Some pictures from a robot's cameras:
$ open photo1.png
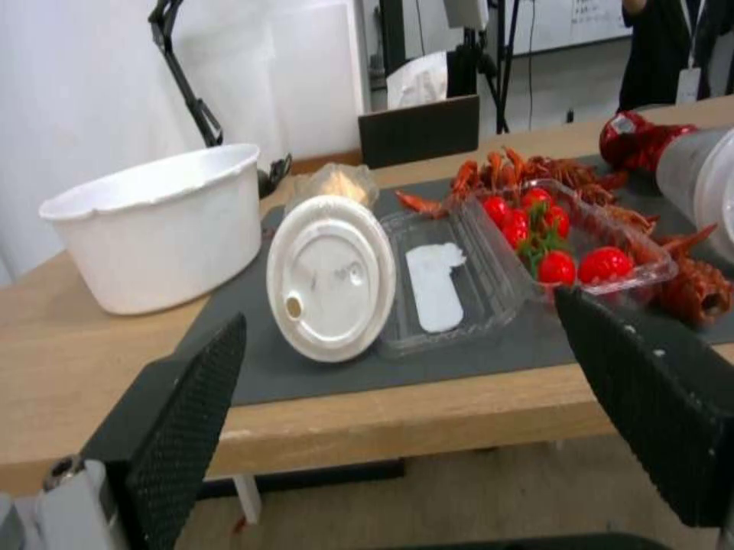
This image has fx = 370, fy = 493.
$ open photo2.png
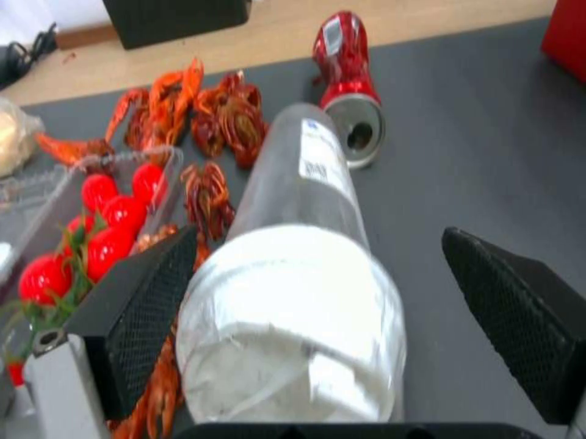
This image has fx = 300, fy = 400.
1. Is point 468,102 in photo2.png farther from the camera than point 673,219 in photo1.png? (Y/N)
N
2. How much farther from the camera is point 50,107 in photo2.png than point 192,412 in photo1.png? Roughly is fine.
0.34 m
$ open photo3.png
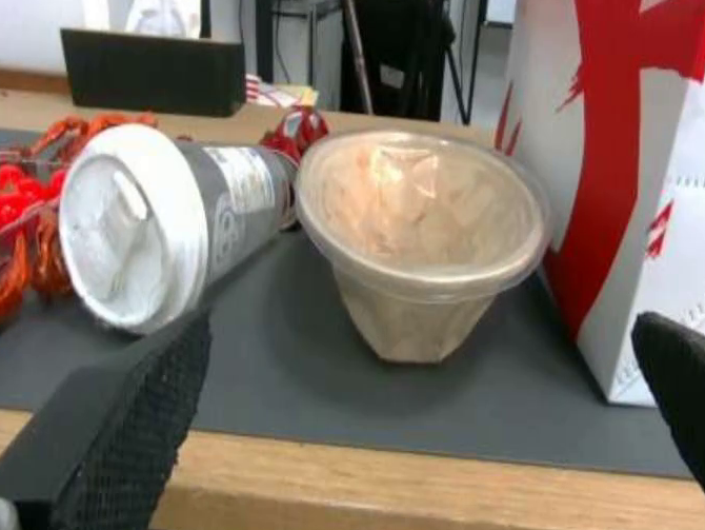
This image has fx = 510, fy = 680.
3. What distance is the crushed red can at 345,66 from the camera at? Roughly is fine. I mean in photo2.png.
About 0.26 m
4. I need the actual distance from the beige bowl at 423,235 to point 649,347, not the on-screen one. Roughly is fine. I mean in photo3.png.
About 0.27 m
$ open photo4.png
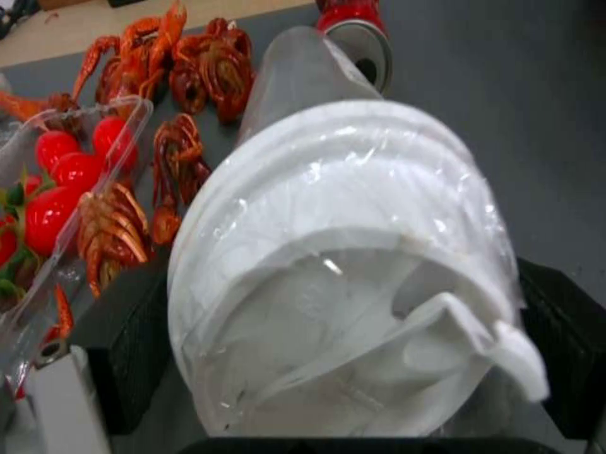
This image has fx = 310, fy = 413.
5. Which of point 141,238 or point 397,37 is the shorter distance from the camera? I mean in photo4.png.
Point 141,238
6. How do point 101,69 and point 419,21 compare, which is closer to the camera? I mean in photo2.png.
Point 419,21
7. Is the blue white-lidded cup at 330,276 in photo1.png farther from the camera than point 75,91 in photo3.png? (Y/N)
N
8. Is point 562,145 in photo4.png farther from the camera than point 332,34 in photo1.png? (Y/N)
N
